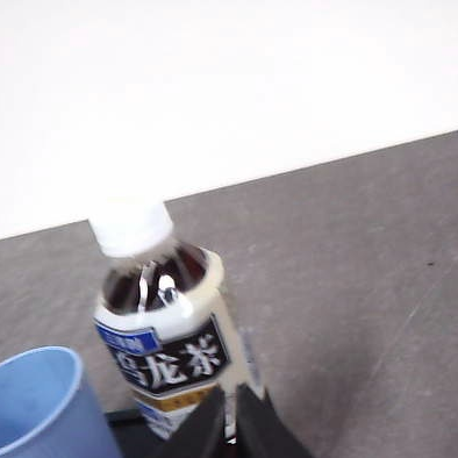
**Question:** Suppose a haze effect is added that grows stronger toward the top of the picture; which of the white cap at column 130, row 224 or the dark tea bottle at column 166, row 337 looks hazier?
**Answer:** The white cap

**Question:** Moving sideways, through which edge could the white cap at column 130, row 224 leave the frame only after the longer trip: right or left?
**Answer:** Right

